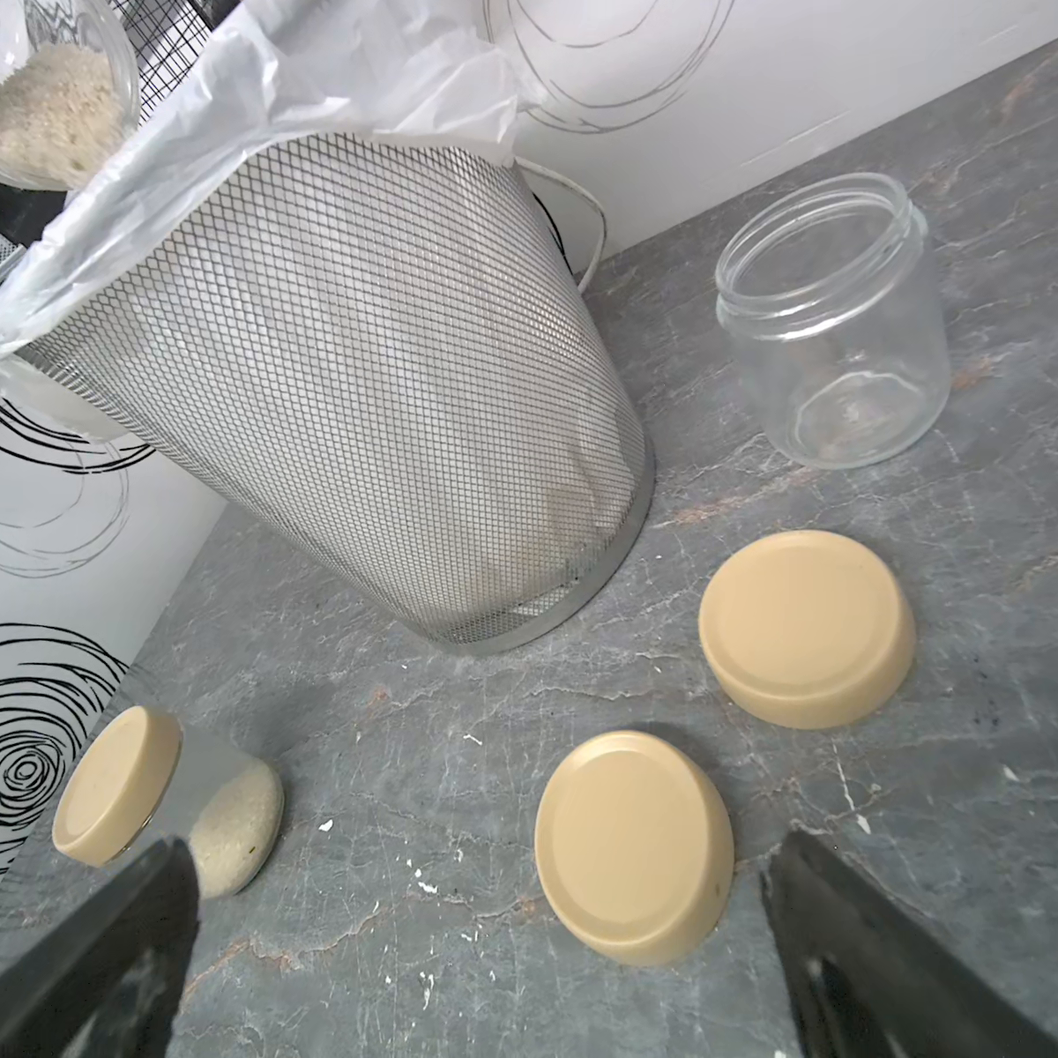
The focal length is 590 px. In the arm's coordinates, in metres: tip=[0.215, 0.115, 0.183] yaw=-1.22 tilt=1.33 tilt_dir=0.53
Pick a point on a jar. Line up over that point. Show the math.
Jar: at (829, 306)
Going straight down, the gripper lands at: (807, 1033)
Offset right in the picture ≈ 0.109 m
Offset up in the picture ≈ 0.198 m
Picture right, in the arm's axes = (cos(yaw), sin(yaw)) = (cos(-1.22), sin(-1.22)) = (0.344, -0.939)
Picture up, in the arm's axes = (-sin(yaw), cos(yaw)) = (0.939, 0.344)
Move = offset right · picture right + offset up · picture up = 0.109 · (0.344, -0.939) + 0.198 · (0.939, 0.344) = (0.223, -0.034) m
Target = tip + move = (0.215, 0.115) + (0.223, -0.034) = (0.438, 0.081) m
Length of the move = √(0.223² + (-0.034)²) = 0.226 m
Lined up before moving (within 0.02 m)? 0.226 ≥ 0.02, so no
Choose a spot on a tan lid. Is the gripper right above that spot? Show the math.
Tan lid: at (635, 828)
Going straight down, the gripper lands at: (807, 1033)
Offset right in the picture ≈ -0.041 m
Offset up in the picture ≈ 0.064 m
Picture right, in the arm's axes = (cos(yaw), sin(yaw)) = (cos(-1.22), sin(-1.22)) = (0.344, -0.939)
Picture up, in the arm's axes = (-sin(yaw), cos(yaw)) = (0.939, 0.344)
Move = offset right · picture right + offset up · picture up = -0.041 · (0.344, -0.939) + 0.064 · (0.939, 0.344) = (0.046, 0.061) m
Target = tip + move = (0.215, 0.115) + (0.046, 0.061) = (0.261, 0.176) m
Length of the move = √(0.046² + 0.061²) = 0.076 m
Lined up (within 0.02 m)? 0.076 ≥ 0.02, so no
